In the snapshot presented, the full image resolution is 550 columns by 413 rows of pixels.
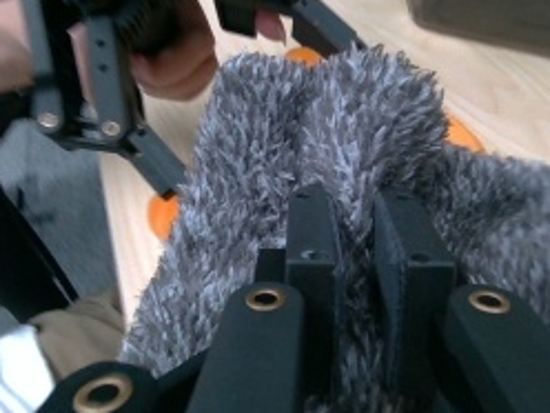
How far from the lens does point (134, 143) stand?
17.3cm

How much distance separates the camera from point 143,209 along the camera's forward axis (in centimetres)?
30.4

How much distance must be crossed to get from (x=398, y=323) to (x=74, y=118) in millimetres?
146

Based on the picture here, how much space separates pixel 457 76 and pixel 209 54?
6.31 inches

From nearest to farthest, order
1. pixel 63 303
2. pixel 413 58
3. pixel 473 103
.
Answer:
pixel 473 103 → pixel 413 58 → pixel 63 303

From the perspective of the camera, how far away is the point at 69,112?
177 millimetres

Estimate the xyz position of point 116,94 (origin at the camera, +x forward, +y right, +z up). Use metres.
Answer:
(0.175, -0.057, 0.040)

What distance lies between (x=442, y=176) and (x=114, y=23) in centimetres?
14.2

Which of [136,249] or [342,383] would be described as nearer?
[342,383]

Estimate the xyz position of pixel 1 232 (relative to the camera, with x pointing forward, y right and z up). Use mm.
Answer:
(463, -254, -23)

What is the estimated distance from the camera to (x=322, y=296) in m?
0.074

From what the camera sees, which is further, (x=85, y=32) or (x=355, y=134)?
(x=85, y=32)

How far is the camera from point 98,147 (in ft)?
0.585

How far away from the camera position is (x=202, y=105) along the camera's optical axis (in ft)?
1.152

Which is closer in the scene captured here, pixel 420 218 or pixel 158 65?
pixel 420 218

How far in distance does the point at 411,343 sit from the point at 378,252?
18 millimetres

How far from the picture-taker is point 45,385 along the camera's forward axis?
0.333m

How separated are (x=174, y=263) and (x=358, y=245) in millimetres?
38

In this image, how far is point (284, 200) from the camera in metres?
0.103

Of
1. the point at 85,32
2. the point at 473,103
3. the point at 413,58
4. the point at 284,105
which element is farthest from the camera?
the point at 413,58

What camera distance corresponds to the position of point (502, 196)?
94 mm

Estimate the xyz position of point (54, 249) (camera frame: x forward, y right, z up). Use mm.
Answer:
(1314, -582, -113)

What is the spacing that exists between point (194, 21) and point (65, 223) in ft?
4.159
